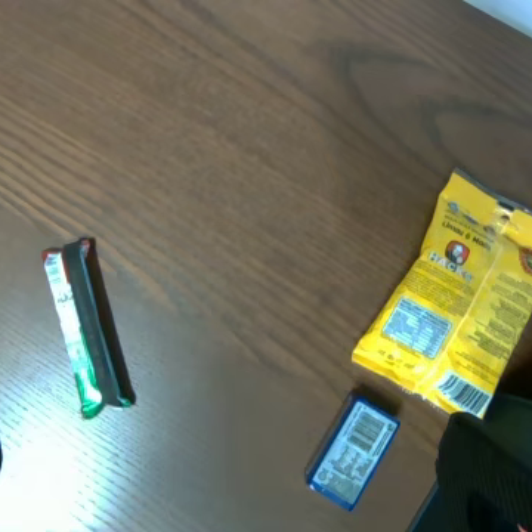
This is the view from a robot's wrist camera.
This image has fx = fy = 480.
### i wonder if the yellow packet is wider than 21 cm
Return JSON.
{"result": false}

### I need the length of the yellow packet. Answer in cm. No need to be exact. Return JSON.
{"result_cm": 16}

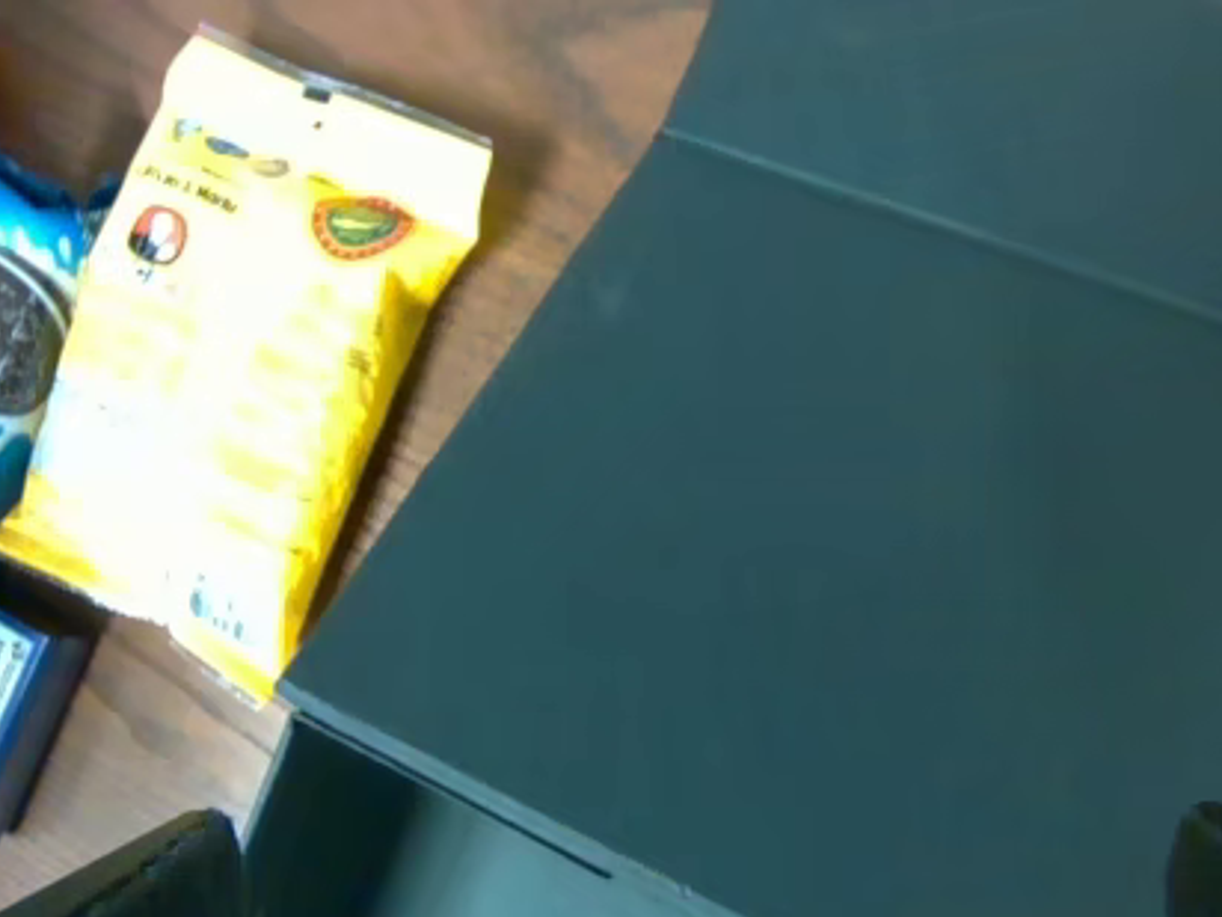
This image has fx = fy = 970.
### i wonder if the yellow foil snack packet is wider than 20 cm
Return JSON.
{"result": false}

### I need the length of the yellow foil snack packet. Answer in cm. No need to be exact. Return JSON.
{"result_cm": 17}

